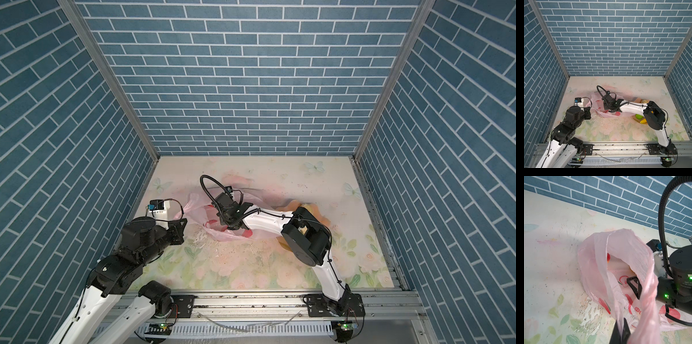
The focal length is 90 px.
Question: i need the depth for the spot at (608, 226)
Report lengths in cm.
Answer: 53.2cm

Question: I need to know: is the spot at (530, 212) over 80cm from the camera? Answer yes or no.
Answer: no

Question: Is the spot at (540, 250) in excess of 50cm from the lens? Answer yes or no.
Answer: no

